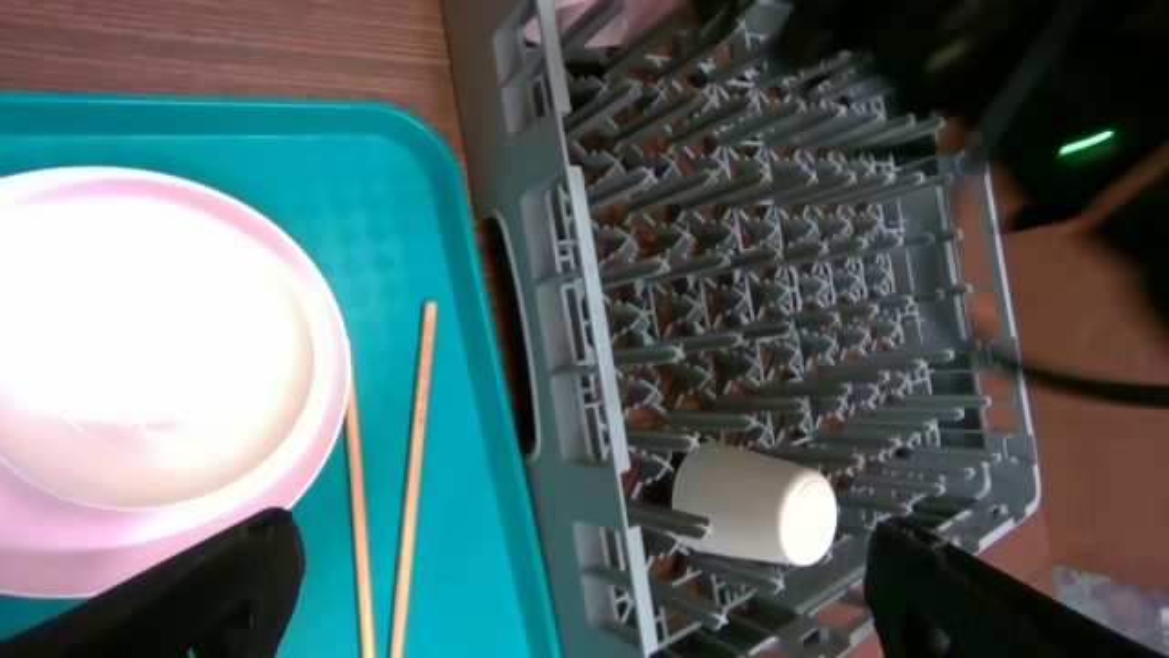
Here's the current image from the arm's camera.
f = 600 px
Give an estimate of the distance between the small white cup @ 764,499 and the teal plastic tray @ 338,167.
The real-world distance between the small white cup @ 764,499 and the teal plastic tray @ 338,167 is approximately 31.6 centimetres.
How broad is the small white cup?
The physical width of the small white cup comes out to 6.5 centimetres.
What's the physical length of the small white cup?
End to end, the small white cup spans about 10.3 centimetres.
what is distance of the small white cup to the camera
The picture puts the small white cup at a depth of 35.4 centimetres.
